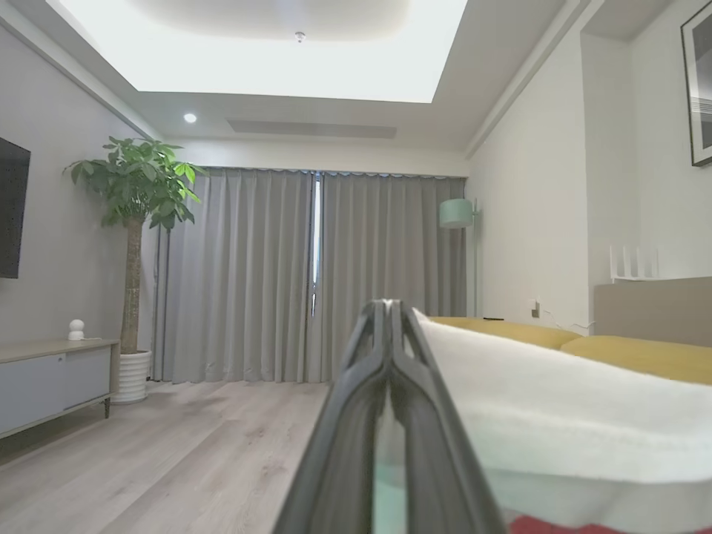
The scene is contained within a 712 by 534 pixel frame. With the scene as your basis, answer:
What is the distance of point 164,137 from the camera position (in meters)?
3.595

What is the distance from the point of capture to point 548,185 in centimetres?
199.8

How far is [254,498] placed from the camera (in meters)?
1.394

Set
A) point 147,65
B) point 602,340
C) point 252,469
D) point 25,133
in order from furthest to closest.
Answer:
point 147,65, point 25,133, point 252,469, point 602,340

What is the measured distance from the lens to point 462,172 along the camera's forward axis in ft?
11.715

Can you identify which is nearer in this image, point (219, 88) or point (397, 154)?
point (219, 88)

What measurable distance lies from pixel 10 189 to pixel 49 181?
408 millimetres

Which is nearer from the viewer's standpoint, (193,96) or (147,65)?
(147,65)

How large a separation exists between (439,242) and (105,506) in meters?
3.056

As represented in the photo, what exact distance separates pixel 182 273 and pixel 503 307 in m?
2.865

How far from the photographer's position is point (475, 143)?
128.07 inches

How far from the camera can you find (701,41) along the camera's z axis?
127.1 centimetres

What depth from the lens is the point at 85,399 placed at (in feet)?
6.954

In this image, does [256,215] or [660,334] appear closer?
[660,334]

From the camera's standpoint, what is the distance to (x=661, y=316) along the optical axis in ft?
3.853

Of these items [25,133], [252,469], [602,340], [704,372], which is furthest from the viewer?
[25,133]

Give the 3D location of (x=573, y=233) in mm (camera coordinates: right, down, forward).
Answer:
(1081, -170, 1722)

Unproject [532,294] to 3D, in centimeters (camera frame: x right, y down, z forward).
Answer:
(107.8, 16.3, 212.6)

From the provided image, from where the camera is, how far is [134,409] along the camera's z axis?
251.0 centimetres

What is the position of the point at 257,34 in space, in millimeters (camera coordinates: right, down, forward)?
(-601, -1432, 2306)

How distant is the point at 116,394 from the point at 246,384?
1010mm

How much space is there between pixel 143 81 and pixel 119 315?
178.1cm

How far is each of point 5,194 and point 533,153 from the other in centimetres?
292.4
